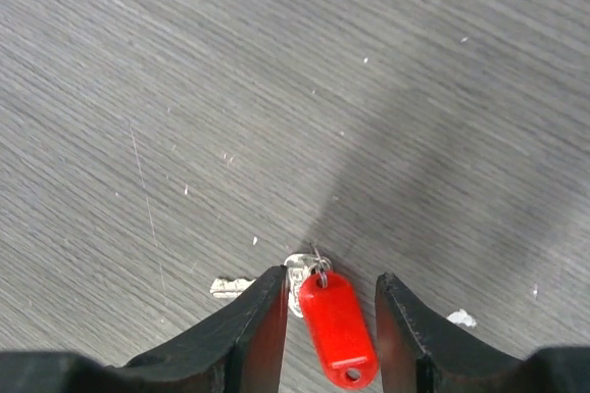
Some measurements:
Measured from the fingertips, the key near 337,328 is 23 millimetres away.
